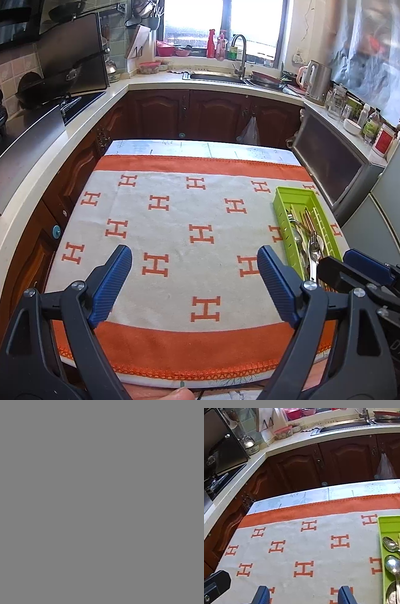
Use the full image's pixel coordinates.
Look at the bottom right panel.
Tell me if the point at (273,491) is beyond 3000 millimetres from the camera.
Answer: No.
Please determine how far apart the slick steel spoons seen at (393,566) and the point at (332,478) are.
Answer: 921 millimetres.
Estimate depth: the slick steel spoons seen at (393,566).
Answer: 288 millimetres.
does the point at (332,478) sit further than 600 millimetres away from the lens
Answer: Yes.
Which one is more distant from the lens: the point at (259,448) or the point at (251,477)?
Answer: The point at (259,448).
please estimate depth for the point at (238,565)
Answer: 452 millimetres.
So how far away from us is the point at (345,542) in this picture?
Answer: 401 millimetres.
